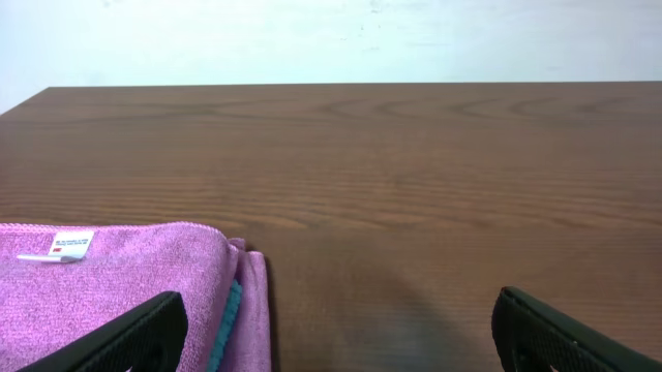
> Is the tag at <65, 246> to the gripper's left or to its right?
Should be left.
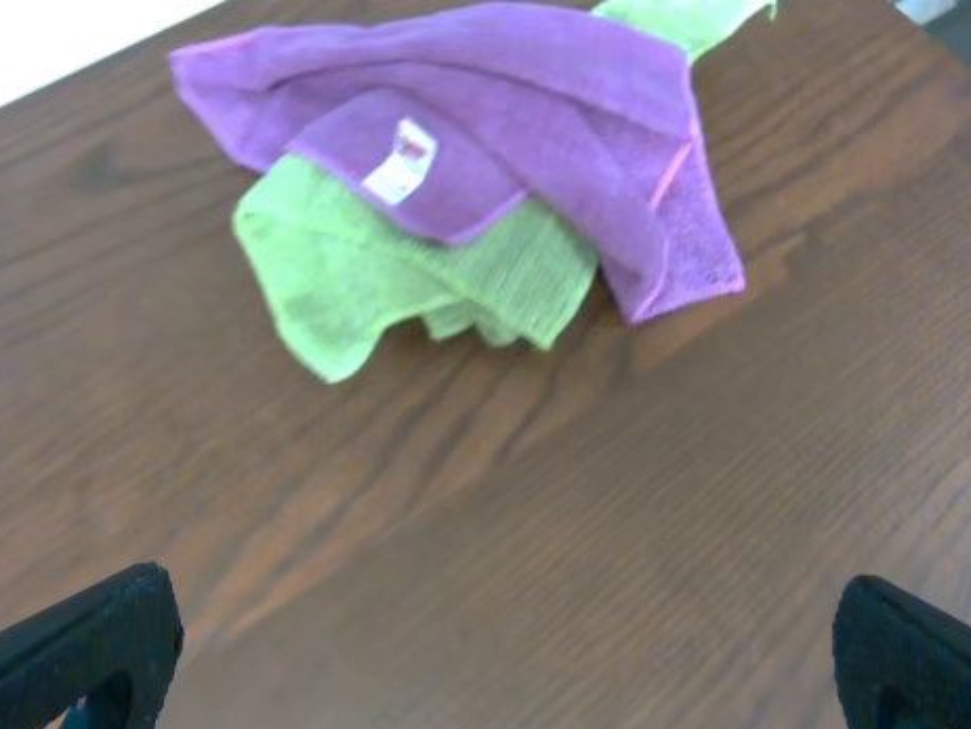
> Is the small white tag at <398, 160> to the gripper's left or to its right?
Should be left.
